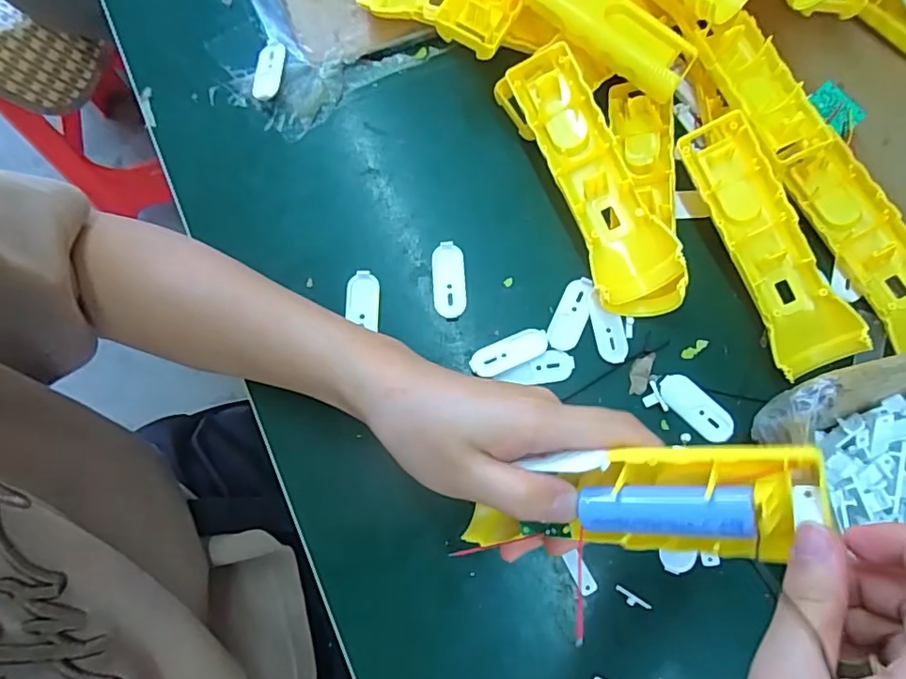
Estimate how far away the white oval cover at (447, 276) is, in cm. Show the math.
Endpoints: (447, 241), (452, 320)
Real span ≈ 5.1 cm
Apparent span = √((452 - 447)² + (320 - 241)²) = 79 px
Focal length ≈ 560 px
Distance from the camera = focal length · real span / apparent span = 560 · 5.1 / 79 = 36.2 cm
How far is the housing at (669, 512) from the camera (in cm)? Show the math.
Endpoints: (476, 505), (829, 503)
Real span ≈ 14.4 cm
Apparent span = √((829 - 476)² + (505 - 503)²) = 353 px
Distance from the camera = focal length · real span / apparent span = 560 · 14.4 / 353 = 22.8 cm
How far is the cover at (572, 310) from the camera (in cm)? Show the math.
Endpoints: (588, 278), (555, 349)
Real span ≈ 4.9 cm
Apparent span = √((588 - 555)² + (349 - 278)²) = 78 px
Distance from the camera = focal length · real span / apparent span = 560 · 4.9 / 78 = 35.2 cm
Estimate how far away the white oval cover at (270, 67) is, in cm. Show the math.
Endpoints: (275, 41), (262, 101)
Real span ≈ 4.3 cm
Apparent span = √((275 - 262)² + (101 - 41)²) = 61 px
Distance from the camera = focal length · real span / apparent span = 560 · 4.3 / 61 = 39.5 cm
